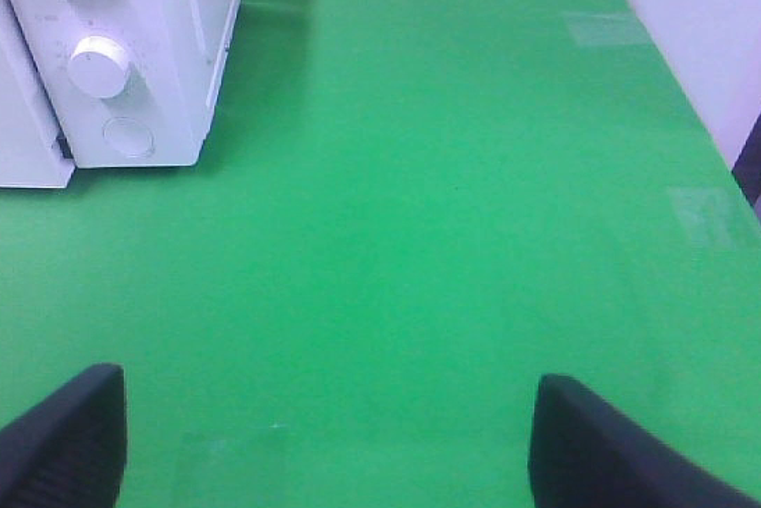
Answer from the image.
[request] Does the white microwave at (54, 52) lie closer than 100cm to the tips of the claw? True or false?
[reply] true
